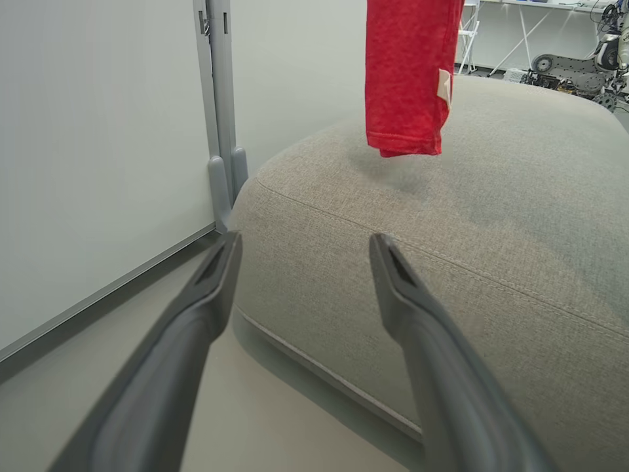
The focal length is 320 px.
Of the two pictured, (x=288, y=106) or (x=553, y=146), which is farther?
(x=288, y=106)

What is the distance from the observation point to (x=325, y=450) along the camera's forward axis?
0.455m

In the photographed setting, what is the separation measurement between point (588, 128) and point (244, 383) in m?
0.734

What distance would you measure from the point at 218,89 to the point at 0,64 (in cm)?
35.5

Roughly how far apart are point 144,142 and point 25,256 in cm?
24.7

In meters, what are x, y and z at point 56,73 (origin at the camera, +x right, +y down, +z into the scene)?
(-0.333, -0.210, 0.373)

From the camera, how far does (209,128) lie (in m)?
0.630

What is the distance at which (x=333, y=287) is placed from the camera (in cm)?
35.4

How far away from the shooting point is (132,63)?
1.481 ft

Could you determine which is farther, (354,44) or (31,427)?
(354,44)

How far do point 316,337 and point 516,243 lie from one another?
24.2 centimetres

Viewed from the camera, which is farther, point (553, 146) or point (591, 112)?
point (591, 112)

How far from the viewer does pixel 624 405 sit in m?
0.252

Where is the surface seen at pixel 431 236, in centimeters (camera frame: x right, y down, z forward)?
(11.4, 0.1, 31.8)

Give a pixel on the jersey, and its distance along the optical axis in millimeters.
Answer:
(407,79), 296 millimeters

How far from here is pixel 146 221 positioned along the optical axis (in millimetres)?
580

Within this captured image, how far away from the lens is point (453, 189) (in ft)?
1.179

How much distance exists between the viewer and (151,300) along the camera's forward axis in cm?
63.2
